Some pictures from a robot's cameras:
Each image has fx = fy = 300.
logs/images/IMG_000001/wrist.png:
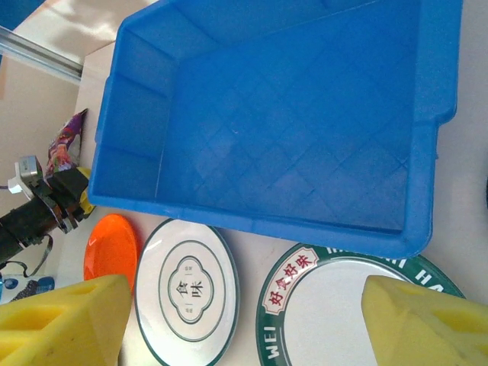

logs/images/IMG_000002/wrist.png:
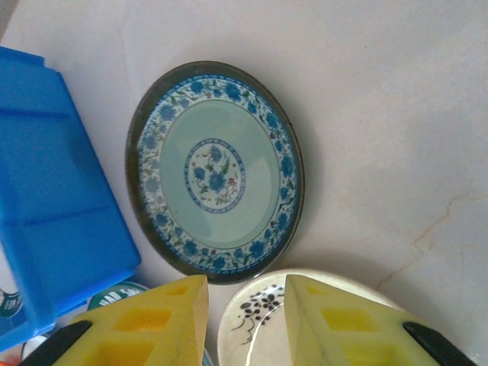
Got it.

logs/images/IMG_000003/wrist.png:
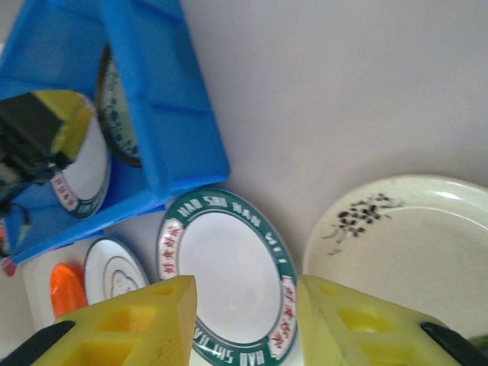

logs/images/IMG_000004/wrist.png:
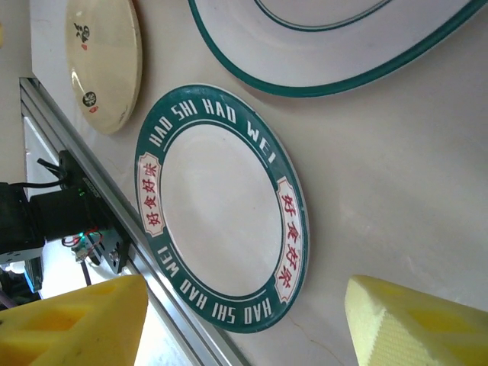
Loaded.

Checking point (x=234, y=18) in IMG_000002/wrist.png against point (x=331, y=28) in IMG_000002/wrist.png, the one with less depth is point (x=331, y=28) in IMG_000002/wrist.png.
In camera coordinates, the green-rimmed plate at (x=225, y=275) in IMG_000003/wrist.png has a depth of 30.0 cm.
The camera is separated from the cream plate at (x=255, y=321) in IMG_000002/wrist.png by 21.3 cm.
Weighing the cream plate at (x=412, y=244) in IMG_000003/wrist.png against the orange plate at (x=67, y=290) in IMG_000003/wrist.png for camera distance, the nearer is the cream plate.
